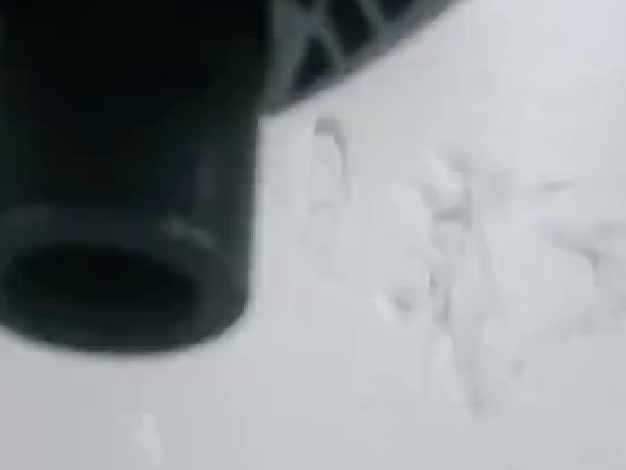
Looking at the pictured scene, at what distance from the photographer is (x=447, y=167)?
20.1cm

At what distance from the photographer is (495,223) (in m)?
0.205

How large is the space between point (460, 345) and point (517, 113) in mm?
62

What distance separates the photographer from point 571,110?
196 millimetres

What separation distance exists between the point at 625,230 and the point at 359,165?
0.068 metres

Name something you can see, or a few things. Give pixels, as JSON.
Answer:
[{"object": "black cylindrical sleeve", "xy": [108, 207]}]

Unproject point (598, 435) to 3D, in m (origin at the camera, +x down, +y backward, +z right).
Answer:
(0.054, -0.223, 0.077)

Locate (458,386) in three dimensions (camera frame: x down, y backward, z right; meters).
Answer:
(0.041, -0.219, 0.039)

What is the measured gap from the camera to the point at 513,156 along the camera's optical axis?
0.655 feet

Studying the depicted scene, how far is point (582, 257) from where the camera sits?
0.207m

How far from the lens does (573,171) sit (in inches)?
7.89

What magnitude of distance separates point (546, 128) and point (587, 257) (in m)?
0.035

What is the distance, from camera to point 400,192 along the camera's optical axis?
20.3 cm

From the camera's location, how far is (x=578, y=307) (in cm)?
21.2
